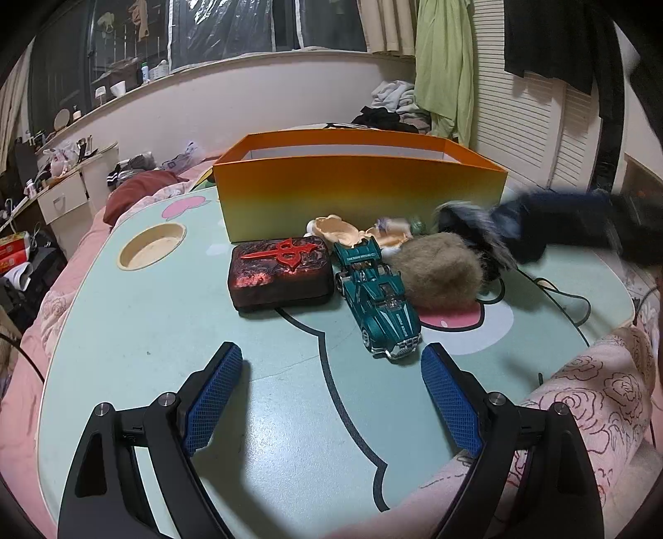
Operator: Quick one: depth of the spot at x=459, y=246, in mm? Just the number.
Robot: 130
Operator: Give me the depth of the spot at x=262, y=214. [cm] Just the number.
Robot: 18.2
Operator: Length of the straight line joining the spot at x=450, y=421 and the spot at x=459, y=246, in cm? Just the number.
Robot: 9.4
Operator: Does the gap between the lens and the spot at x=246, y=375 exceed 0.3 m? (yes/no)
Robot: no
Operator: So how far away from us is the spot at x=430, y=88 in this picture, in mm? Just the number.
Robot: 912
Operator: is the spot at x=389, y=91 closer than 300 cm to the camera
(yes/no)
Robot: yes
